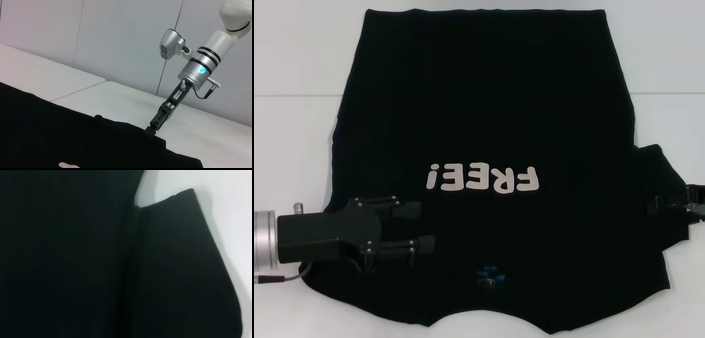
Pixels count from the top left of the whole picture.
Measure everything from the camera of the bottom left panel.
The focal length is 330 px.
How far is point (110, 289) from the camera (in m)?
0.232
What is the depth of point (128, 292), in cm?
22.6
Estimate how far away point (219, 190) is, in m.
0.219
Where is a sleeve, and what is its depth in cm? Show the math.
Pixel: (181, 298)
Edges: (129, 293), (235, 293)
Size in the image = 235 - 129 = 106 px
True size ≈ 6.4 cm
Distance from the camera = focal length × true size / size in the image = 330 × 6.4 / 106 = 19.9 cm
